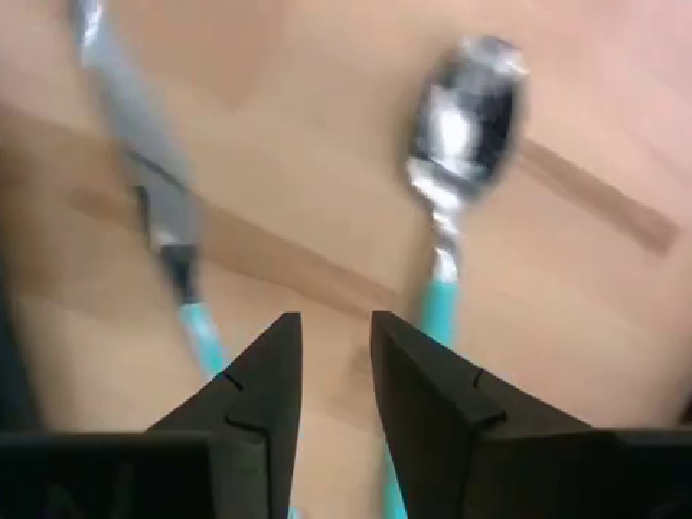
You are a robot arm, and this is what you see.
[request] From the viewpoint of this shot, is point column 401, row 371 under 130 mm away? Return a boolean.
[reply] true
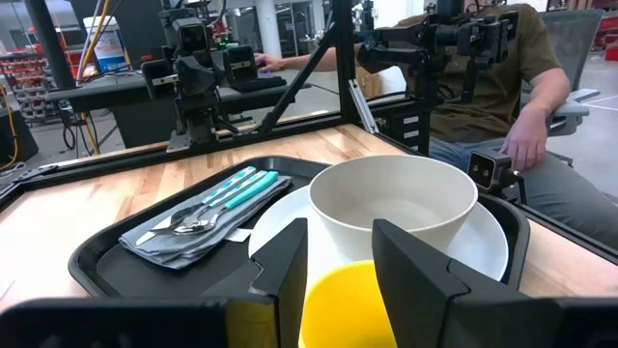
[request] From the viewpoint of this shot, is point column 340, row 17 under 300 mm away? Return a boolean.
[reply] false
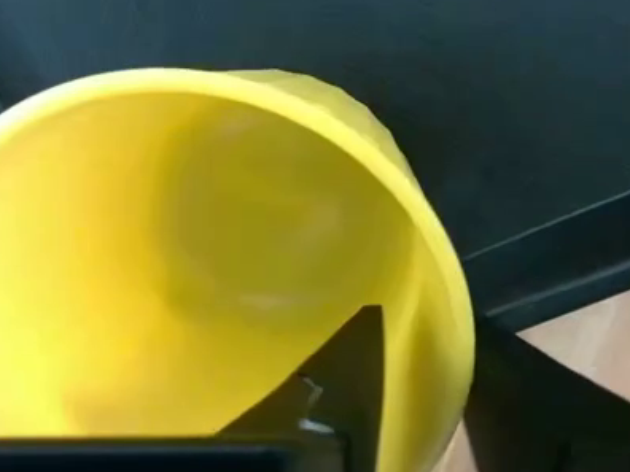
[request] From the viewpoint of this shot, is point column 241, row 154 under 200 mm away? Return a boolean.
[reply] true
